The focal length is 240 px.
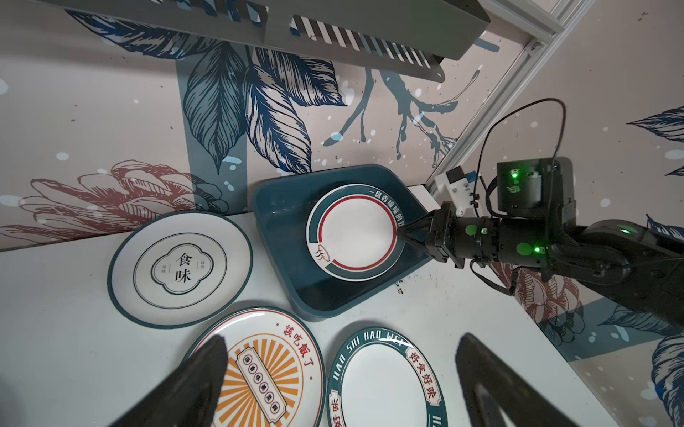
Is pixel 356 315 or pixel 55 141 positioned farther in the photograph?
pixel 356 315

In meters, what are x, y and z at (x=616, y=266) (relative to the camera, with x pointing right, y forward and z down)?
(0.246, 0.214, 0.049)

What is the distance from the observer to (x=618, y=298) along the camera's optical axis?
0.222 meters

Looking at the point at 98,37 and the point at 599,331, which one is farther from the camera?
the point at 599,331

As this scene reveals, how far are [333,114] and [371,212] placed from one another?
0.186 m

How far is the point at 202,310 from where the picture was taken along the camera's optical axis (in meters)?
0.332

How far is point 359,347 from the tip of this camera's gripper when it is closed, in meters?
0.319

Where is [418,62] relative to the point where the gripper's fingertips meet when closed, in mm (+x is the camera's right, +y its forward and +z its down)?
(82, 157, -193)

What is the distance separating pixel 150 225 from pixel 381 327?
39.6cm

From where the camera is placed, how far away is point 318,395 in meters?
0.315

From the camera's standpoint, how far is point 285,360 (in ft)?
1.094

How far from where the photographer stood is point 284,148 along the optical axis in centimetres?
43.4

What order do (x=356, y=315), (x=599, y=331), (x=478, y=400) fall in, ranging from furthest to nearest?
(x=599, y=331) > (x=356, y=315) > (x=478, y=400)

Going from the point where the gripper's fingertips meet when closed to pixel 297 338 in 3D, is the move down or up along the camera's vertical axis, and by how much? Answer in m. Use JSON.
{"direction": "down", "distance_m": 0.128}

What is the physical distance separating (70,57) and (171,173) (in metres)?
0.158

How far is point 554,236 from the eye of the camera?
0.254m

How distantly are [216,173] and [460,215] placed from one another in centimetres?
39.8

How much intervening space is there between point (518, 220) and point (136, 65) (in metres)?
0.466

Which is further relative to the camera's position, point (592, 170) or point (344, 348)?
point (592, 170)

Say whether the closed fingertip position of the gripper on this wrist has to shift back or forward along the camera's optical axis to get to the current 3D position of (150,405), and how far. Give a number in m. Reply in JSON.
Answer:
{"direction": "back", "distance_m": 0.032}

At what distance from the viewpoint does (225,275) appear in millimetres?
376

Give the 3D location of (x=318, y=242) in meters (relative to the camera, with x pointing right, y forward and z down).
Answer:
(-0.040, 0.435, 0.059)

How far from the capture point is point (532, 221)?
10.81 inches

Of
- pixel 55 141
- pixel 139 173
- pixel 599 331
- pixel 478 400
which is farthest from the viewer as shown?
pixel 599 331

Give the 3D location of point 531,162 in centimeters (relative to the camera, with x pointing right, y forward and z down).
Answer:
(20.9, 26.2, -4.7)

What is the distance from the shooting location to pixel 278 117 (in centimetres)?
38.7

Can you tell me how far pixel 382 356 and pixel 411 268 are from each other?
0.471ft
